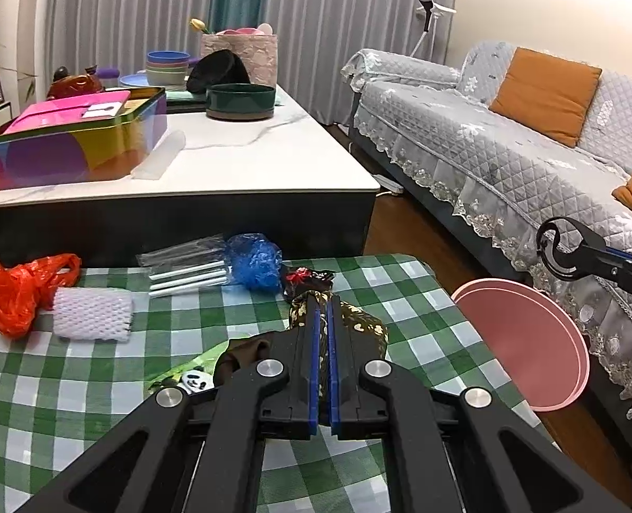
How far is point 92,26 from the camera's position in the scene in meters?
1.266

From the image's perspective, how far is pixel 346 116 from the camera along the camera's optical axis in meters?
2.158

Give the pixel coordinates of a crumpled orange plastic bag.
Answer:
(16, 292)

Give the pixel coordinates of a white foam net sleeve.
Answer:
(92, 315)

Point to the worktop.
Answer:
[37, 407]

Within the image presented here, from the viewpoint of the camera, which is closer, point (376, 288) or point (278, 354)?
point (278, 354)

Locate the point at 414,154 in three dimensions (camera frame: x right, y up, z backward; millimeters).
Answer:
(376, 388, -1148)

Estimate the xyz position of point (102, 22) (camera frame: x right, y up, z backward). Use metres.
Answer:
(-1.376, 1.416, -1.279)

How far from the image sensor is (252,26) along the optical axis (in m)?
1.610

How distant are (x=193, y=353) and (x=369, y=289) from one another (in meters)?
0.210

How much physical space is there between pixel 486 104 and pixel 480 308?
4.646ft

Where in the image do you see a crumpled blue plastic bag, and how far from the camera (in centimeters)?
[254,260], 33.7 centimeters

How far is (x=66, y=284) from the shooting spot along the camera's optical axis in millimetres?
286

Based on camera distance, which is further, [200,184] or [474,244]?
[474,244]

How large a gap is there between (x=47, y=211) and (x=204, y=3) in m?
1.916

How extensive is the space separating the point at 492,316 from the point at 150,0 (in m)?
2.276

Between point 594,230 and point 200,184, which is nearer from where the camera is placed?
point 200,184

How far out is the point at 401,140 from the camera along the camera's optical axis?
4.003ft

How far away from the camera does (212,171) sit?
360 mm

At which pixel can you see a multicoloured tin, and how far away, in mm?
[79, 140], 273 mm

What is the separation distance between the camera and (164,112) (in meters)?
0.458

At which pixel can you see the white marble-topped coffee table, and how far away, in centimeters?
(230, 166), 37.7 centimeters

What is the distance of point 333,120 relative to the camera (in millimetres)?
2172
